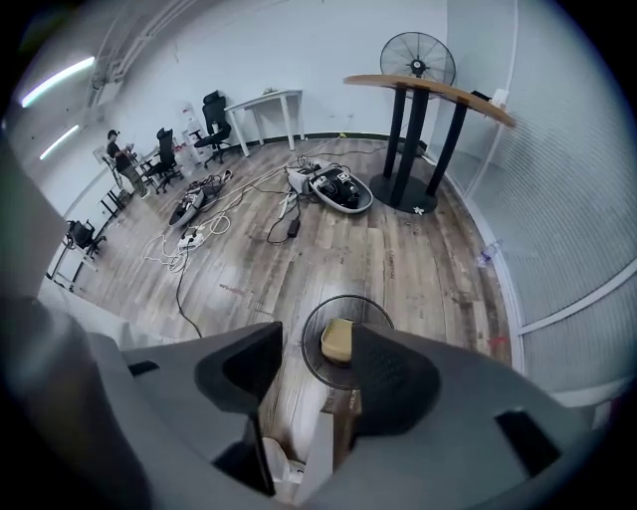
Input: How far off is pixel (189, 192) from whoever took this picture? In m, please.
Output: Depth: 1.124 metres.
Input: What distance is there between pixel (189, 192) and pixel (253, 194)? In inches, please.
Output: It comes to 27.2 inches.
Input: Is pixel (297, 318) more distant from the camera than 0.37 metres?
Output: Yes.
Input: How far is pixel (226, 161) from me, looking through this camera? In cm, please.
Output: 188.2 centimetres.
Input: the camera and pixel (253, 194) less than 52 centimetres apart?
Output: No.
